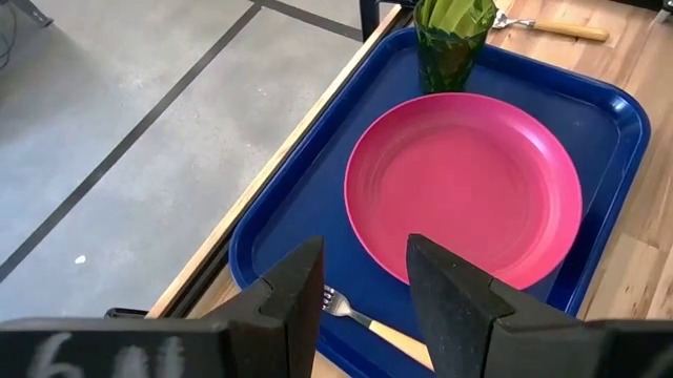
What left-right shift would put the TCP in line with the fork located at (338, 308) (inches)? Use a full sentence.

The arm's lateral step to align the jaws with the fork located at (338, 308) is 0.5 inches to the left.

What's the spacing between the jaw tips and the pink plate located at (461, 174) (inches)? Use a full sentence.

Right now, the pink plate is 13.3 inches from the gripper tips.

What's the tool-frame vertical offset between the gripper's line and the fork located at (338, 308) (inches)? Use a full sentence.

To bring the jaws onto the fork located at (338, 308) vertically in the wrist view, the gripper should travel 7.5 inches down.

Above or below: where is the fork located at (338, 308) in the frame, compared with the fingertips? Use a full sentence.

In the frame, the fork located at (338, 308) is below the fingertips.

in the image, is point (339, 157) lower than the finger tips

No.

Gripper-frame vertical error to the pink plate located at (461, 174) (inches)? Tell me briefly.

You'd move 2.6 inches down.

